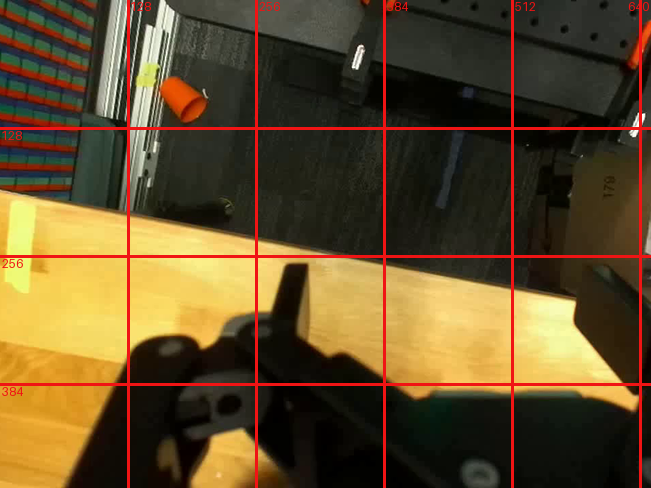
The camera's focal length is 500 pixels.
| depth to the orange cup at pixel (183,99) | 1219 millimeters |
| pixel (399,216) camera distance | 1259 millimeters |
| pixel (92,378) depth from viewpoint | 414 millimeters |
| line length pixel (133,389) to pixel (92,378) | 362 millimeters |
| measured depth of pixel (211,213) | 1300 millimeters |
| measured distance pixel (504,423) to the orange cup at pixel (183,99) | 1250 millimeters |
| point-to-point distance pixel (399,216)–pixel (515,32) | 821 millimeters |
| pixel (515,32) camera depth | 447 millimeters |
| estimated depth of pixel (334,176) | 1261 millimeters |
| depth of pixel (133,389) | 95 millimeters |
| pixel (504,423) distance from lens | 88 millimeters |
